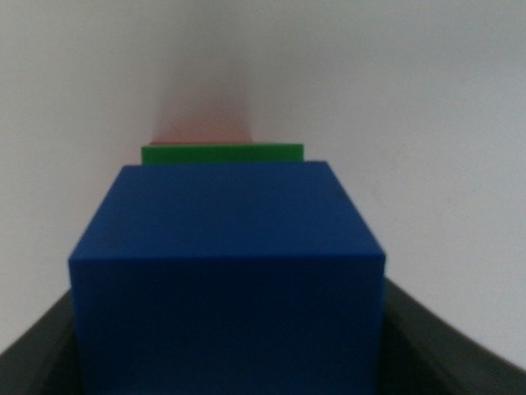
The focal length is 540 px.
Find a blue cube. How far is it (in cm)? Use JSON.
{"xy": [226, 262], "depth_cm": 9.0}
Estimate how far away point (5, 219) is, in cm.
26.1
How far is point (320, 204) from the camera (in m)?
0.116
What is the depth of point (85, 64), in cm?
25.6
